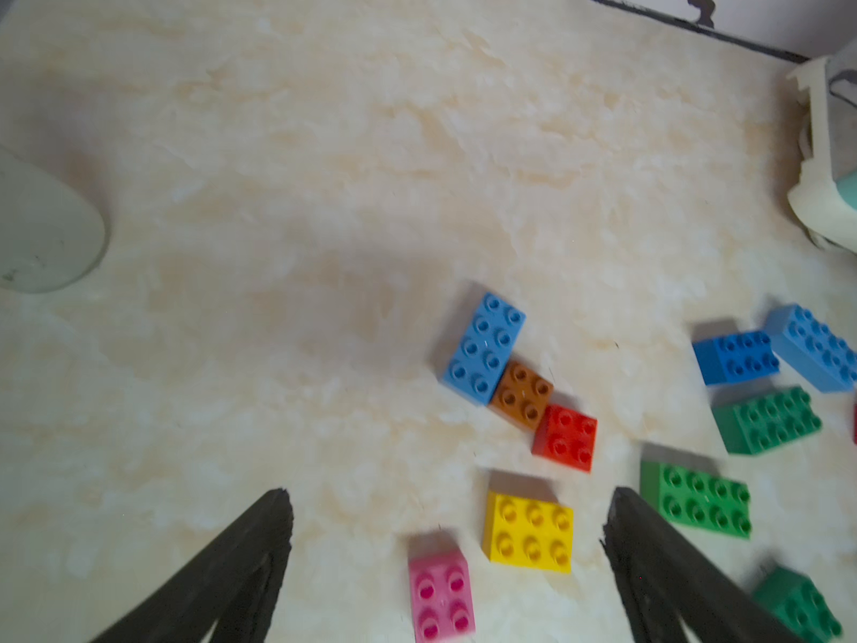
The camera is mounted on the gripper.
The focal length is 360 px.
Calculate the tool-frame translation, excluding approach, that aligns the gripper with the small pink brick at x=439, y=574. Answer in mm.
left: 3, then down: 111
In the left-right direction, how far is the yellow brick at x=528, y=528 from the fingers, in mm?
right: 47
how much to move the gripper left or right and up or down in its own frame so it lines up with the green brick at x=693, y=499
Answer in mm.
right: 156, then down: 113
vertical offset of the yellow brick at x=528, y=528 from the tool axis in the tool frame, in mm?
down: 105
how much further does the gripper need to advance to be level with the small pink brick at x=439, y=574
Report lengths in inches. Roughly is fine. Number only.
2
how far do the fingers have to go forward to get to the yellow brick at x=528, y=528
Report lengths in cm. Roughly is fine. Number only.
7
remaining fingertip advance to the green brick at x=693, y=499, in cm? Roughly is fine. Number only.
9
